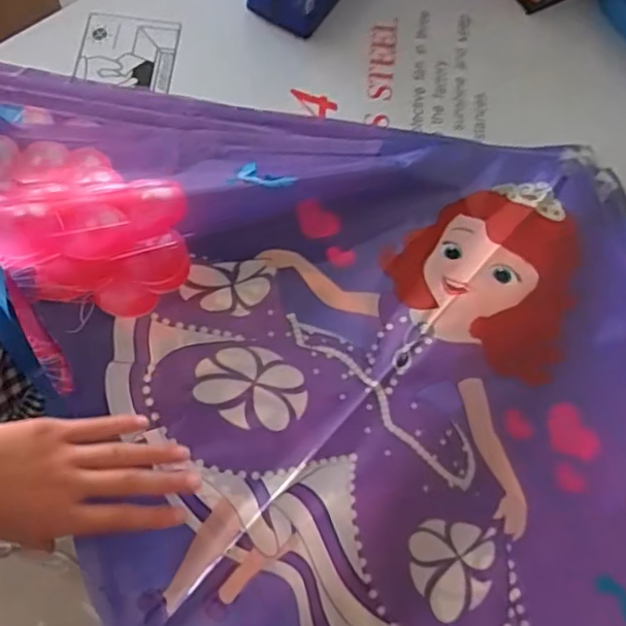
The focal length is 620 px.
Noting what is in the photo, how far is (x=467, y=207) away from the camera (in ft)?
1.811

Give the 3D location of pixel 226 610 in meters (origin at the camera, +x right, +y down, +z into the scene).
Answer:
(-0.060, 0.205, 0.407)

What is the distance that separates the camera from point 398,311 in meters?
0.509

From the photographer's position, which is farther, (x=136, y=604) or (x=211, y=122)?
(x=211, y=122)

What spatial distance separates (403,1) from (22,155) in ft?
1.300

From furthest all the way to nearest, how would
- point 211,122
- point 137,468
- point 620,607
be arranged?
1. point 211,122
2. point 620,607
3. point 137,468

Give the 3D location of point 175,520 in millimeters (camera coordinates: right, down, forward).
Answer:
(-95, 143, 404)

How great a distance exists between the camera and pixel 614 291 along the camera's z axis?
53.1cm

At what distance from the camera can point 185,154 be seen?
0.529 meters

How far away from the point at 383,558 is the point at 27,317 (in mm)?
324

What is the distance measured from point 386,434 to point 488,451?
7.6 centimetres

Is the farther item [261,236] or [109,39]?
[109,39]

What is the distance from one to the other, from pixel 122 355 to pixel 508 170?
36.4cm

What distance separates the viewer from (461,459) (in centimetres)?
46.7

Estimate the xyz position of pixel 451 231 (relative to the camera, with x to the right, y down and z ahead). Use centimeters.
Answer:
(11.0, -6.5, 54.2)

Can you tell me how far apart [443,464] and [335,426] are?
0.082m

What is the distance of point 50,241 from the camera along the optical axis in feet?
1.491

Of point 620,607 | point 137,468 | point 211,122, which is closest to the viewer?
point 137,468

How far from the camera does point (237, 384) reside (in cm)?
47.4

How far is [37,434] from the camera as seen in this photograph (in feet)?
1.258

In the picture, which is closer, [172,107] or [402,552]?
[402,552]

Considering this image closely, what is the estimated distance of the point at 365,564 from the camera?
1.403 ft

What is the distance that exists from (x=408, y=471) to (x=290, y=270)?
18.6cm
